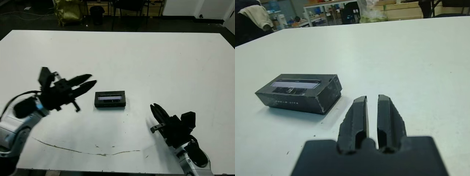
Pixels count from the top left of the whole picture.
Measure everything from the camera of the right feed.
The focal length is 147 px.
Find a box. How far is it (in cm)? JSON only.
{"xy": [300, 92], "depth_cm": 19.5}
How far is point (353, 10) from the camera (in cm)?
350.3
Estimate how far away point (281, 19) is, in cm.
330.8
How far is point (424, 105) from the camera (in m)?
0.186
